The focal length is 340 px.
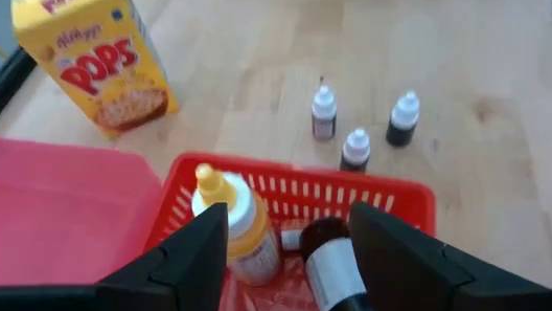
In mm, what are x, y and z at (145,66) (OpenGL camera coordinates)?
(-103, 70, -261)

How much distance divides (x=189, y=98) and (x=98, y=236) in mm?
144

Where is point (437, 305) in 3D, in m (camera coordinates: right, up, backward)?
(0.030, -0.028, -0.065)

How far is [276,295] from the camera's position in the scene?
0.693ft

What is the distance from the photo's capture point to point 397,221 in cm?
9.1

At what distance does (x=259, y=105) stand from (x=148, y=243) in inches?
6.29

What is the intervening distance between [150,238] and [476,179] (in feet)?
0.715

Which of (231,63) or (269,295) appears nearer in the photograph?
(269,295)

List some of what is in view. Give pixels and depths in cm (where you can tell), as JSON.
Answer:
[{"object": "yellow box", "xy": [92, 51], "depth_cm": 23.3}, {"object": "dark bottle", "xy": [332, 266], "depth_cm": 17.3}, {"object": "small orange mesh basket", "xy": [389, 198]}, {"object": "yellow-capped bottle", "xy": [233, 223]}]

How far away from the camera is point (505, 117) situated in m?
0.264

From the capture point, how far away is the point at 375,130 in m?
0.272

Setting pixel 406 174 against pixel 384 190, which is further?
pixel 406 174

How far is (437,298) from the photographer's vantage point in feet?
0.213

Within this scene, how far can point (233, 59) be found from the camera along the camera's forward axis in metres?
0.340

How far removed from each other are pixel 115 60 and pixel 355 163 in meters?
0.190

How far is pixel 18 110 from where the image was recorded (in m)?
0.339

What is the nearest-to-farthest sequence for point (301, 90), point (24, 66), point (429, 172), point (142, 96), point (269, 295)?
point (269, 295) < point (429, 172) < point (142, 96) < point (301, 90) < point (24, 66)

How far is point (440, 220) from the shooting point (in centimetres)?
22.8
